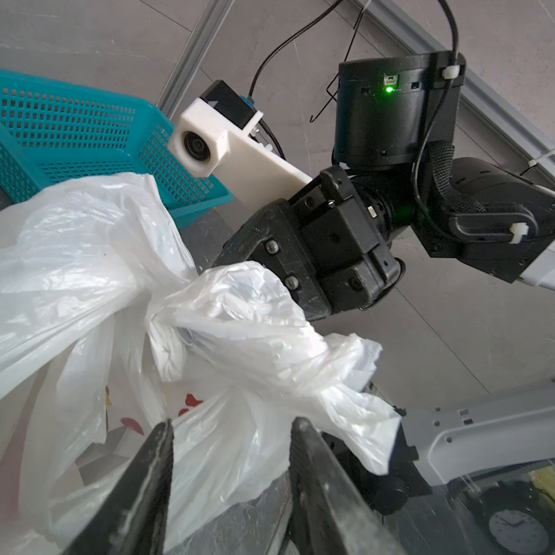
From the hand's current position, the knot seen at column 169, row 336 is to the left.
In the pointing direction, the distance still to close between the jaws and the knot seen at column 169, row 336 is 4cm.
